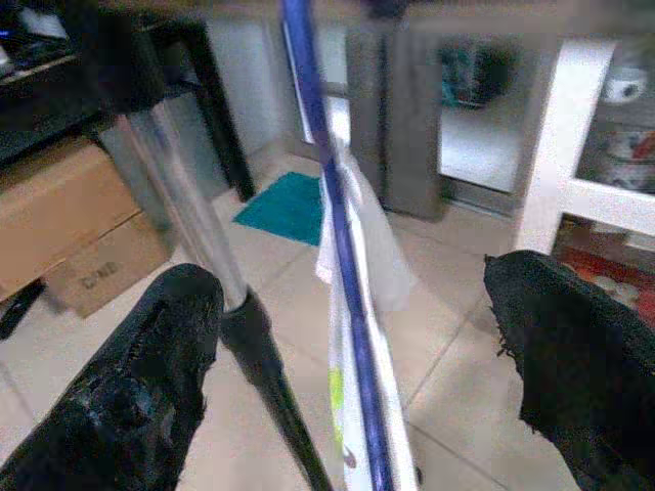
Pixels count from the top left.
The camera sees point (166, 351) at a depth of 7.0 centimetres.
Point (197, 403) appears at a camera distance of 8.0 centimetres.
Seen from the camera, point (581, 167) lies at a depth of 65.4 centimetres.
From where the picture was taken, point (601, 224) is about 72.4 centimetres away.
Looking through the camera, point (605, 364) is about 6.6 centimetres away.
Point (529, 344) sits 8.2 centimetres from the camera.
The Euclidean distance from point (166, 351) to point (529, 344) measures 6.8 centimetres.
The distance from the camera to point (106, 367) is 6.2 centimetres.
